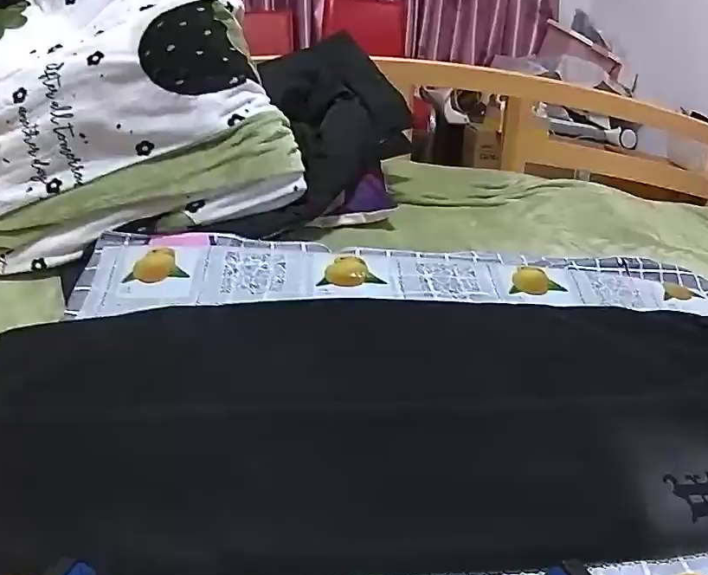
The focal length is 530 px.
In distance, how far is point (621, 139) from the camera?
2083 millimetres

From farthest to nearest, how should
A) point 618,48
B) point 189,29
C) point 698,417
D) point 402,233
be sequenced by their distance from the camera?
point 618,48
point 402,233
point 189,29
point 698,417

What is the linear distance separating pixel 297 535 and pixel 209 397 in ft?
0.553

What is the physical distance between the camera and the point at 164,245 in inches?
27.35

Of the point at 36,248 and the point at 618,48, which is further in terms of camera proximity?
the point at 618,48

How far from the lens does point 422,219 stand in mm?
910

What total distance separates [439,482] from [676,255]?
847 mm

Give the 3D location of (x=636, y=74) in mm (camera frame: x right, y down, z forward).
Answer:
(1238, -1014, 2005)

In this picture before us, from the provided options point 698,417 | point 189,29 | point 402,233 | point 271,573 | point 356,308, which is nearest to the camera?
point 271,573

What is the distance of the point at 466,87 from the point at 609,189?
43.6cm

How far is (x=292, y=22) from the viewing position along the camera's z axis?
7.077 ft

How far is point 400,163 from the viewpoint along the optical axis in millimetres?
1182

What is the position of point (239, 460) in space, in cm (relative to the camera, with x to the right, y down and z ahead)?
(-8.5, 12.7, 37.3)

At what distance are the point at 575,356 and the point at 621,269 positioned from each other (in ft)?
0.948

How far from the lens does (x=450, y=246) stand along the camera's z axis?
808 mm

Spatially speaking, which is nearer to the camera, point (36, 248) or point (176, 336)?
point (176, 336)

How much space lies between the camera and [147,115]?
0.677 meters

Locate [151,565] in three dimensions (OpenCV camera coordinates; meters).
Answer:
(-0.134, 0.177, 0.296)

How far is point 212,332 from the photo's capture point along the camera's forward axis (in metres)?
0.531

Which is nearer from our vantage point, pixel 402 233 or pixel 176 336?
pixel 176 336

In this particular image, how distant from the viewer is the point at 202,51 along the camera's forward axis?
688 mm

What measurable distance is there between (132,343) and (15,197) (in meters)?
0.379

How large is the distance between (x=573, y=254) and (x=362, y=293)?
409 millimetres
